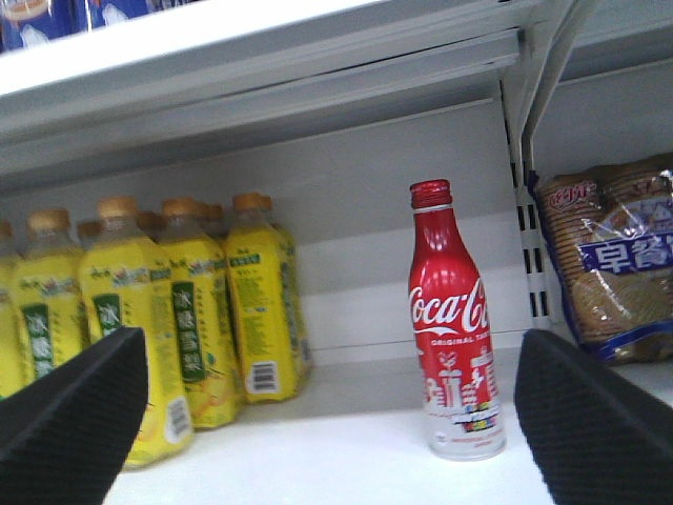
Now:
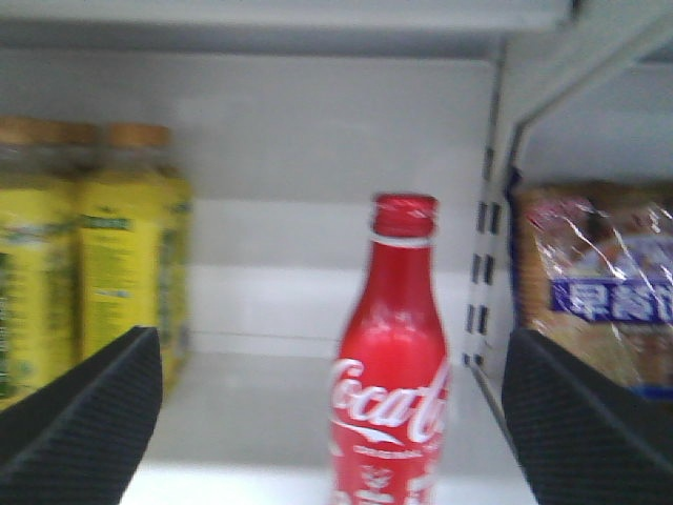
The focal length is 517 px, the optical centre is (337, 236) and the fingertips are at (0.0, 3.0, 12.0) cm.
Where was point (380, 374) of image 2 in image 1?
[434, 290]
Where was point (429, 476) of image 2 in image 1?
[483, 356]
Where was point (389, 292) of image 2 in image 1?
[429, 240]
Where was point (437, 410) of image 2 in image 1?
[478, 310]
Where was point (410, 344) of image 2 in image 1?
[449, 268]
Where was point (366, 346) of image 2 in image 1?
[422, 277]
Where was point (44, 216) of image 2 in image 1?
[208, 255]
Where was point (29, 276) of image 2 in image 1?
[205, 295]
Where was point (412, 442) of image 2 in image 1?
[465, 331]
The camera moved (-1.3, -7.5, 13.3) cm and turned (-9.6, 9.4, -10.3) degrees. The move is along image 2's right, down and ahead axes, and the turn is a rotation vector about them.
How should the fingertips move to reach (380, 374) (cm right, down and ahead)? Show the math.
Same point in image 1: (434, 290)
Lens distortion: small
Corrected for the turn = (434, 290) rotated by (9.6, -9.4, 10.3) degrees = (345, 212)
Parallax in y = 212 - 374 = -162 px
Pixels from centre = 212 - 236 = -24 px
Depth = (focal length · move down - pixels from centre · move ahead) / parallax = (517 · (-7.5) - (-24) · 13.3) / (-162) = (-3877.5 - (-319.2)) / (-162) = -3558.3 / (-162) = 22.0 cm
Right of the camera = (x - centre x) · depth / focal length = (380 - 337) · 22.0 / 517 = 1.8 cm
Down from the camera = (y - centre y) · depth / focal length = (374 - 236) · 22.0 / 517 = 5.9 cm
Offset = (right, down, depth) - fingertips = (1.8, 5.9, 22.0) - (0.0, 3.0, 12.0) = (1.8, 2.9, 10.0) cm
Would closing now pinch that exact spot? no
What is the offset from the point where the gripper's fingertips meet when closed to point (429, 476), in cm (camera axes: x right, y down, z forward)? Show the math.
Same point in image 1: (483, 356)
Lens distortion: small
Corrected for the turn = (483, 356) rotated by (9.6, -9.4, 10.3) degrees = (378, 281)
Parallax in y = 281 - 476 = -195 px
Pixels from centre = 281 - 236 = 45 px
Depth = (focal length · move down - pixels from centre · move ahead) / parallax = (517 · (-7.5) - 45 · 13.3) / (-195) = (-3877.5 - 598.5) / (-195) = -4476 / (-195) = 23.0 cm
Right of the camera = (x - centre x) · depth / focal length = (429 - 337) · 23.0 / 517 = 4.1 cm
Down from the camera = (y - centre y) · depth / focal length = (476 - 236) · 23.0 / 517 = 10.7 cm
Offset = (right, down, depth) - fingertips = (4.1, 10.7, 23.0) - (0.0, 3.0, 12.0) = (4.1, 7.7, 11.0) cm
Would closing now pinch that exact spot? no
